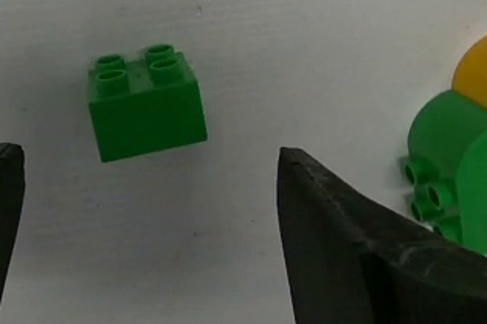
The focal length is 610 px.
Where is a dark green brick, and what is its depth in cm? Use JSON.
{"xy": [146, 104], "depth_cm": 17.2}
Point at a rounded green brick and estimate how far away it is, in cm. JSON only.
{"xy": [461, 168], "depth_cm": 19.3}
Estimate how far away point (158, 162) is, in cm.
21.2
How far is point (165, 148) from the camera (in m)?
0.176
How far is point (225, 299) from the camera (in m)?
0.234
